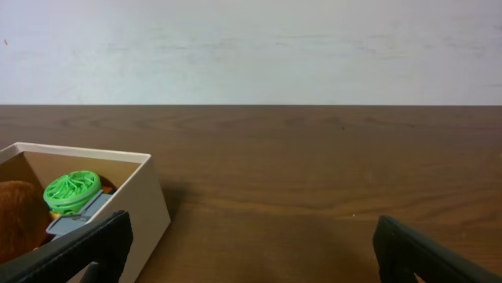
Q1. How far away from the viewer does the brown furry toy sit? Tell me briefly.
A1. Depth: 24.3 cm.

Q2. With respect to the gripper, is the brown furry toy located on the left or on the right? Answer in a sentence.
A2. That's left.

